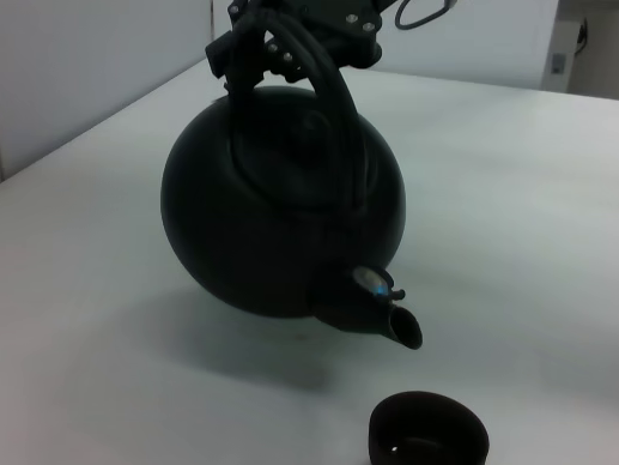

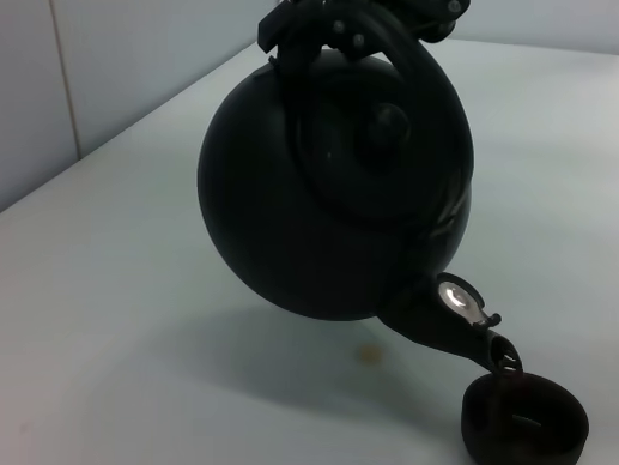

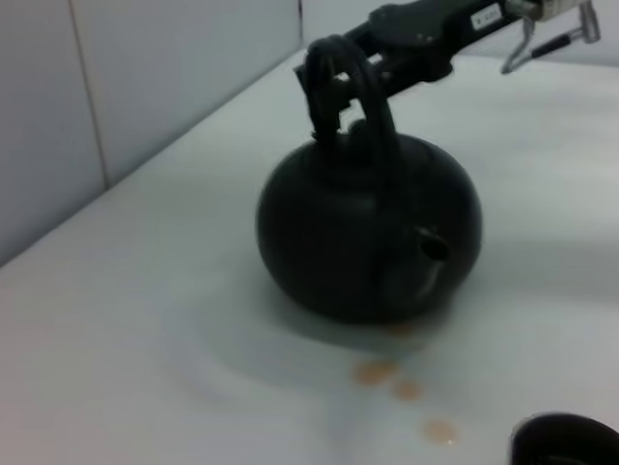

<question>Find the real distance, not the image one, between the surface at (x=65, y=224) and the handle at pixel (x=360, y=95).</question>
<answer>11.1 inches</answer>
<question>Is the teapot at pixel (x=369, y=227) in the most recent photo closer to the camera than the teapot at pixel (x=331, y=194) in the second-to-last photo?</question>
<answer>nope</answer>
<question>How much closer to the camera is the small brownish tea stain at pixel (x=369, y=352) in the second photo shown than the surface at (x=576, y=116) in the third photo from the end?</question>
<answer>14.3 inches</answer>
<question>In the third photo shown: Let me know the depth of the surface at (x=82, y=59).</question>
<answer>21.6 inches</answer>
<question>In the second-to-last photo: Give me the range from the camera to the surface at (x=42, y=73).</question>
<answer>21.5 inches</answer>
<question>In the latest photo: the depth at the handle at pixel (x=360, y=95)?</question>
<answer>14.5 inches</answer>
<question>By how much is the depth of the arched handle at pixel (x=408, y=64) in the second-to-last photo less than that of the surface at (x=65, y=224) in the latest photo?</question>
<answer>10.4 inches</answer>
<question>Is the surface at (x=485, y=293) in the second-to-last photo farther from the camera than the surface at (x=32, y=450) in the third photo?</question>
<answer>yep</answer>
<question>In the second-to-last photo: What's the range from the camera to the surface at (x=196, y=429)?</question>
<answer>13.7 inches</answer>
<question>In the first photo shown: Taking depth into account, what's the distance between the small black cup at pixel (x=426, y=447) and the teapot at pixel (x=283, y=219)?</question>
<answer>4.9 inches</answer>
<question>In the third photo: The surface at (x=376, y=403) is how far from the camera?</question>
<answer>14.7 inches</answer>
